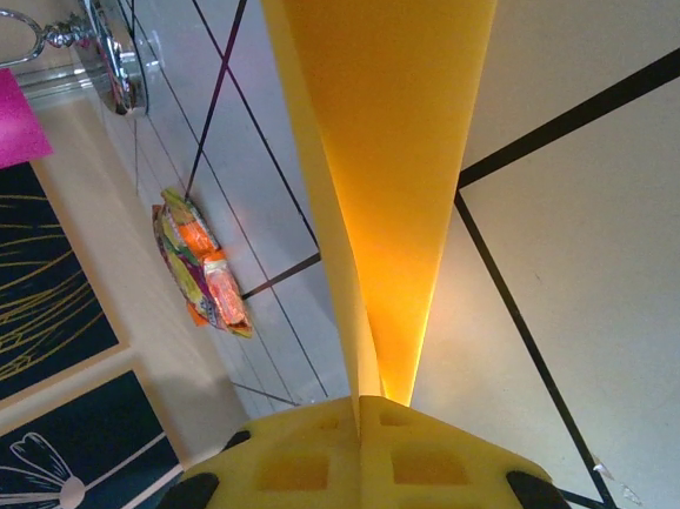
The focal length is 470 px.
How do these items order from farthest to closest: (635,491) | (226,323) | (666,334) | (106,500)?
1. (106,500)
2. (226,323)
3. (635,491)
4. (666,334)

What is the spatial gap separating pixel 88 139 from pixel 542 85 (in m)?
0.787

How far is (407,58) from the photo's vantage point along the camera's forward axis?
0.359 ft

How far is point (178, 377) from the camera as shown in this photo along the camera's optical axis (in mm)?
717

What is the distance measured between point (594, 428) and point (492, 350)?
0.034 metres

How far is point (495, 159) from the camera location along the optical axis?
10.9 centimetres

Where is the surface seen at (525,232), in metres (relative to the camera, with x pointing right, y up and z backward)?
(0.045, 0.005, -0.111)

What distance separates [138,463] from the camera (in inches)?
26.66

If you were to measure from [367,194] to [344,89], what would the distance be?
0.029 m

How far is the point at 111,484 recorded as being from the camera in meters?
0.659

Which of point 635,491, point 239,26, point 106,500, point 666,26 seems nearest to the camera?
point 666,26

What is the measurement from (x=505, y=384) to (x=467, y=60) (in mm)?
95

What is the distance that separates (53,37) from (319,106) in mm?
337

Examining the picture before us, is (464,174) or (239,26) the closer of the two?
(464,174)

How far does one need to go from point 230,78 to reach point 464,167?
0.144 meters

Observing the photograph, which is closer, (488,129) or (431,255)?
(488,129)

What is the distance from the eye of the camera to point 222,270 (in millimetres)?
362

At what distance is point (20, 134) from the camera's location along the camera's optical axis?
1.290ft

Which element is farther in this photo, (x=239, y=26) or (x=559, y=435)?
(x=239, y=26)

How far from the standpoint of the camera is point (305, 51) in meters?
0.125

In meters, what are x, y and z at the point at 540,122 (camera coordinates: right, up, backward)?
(0.042, 0.027, -0.095)

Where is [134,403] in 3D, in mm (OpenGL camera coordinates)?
(-304, -221, -690)

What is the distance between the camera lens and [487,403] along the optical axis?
0.507ft
